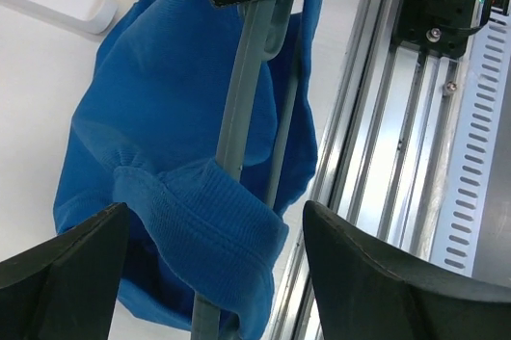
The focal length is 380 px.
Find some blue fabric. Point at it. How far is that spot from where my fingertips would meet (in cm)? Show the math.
Where the fingertips would meet: at (214, 212), depth ≈ 14.9 cm
Blue fabric: at (205, 236), depth ≈ 12.9 cm
Forward = object depth - fingertip depth = 12.9 - 14.9 = -2.0 cm
Right of the fingertips ≈ -0.3 cm
Down from the fingertips ≈ 0.6 cm
Total distance = √(forward² + right² + down²) = √((-2.0)² + (-0.3)² + 0.6²) = 2.1 cm
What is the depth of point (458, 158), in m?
0.346
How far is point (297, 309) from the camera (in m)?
0.317
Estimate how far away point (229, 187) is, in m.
0.130
